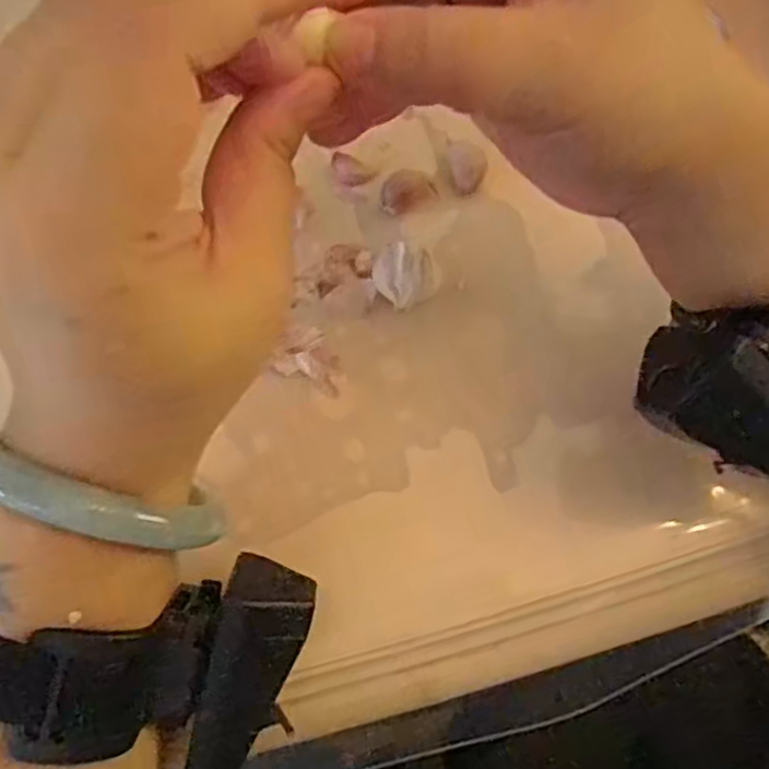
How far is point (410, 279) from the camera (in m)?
0.285
